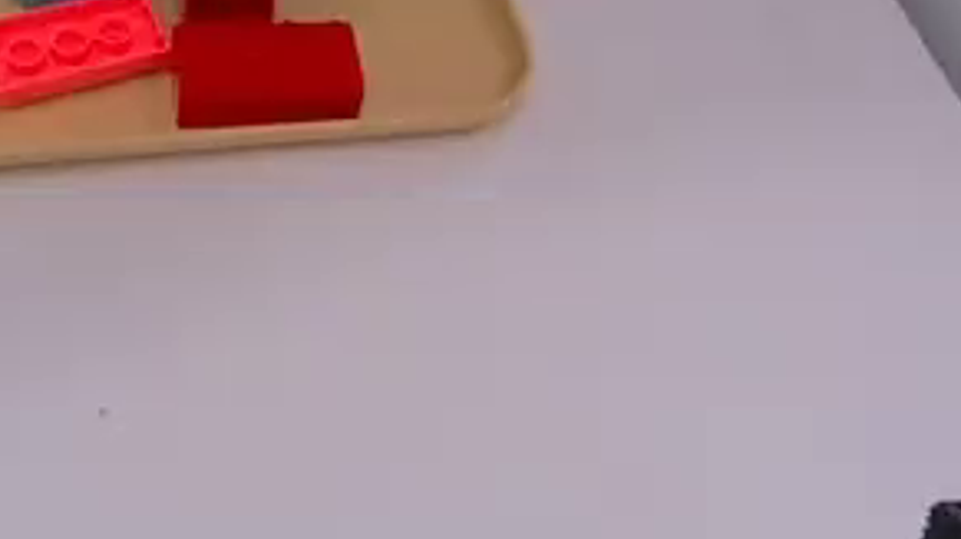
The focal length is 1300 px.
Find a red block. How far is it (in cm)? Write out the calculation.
Pixel: (242, 74)
Edges: (176, 74), (361, 74)
Apparent size = 361 - 176 = 185 px
Real size ≈ 6.3 cm
Distance = focal length · real size / apparent size = 1300 · 6.3 / 185 = 44.3 cm
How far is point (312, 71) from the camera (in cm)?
44.4
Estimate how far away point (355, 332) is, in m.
0.409
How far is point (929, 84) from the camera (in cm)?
51.5
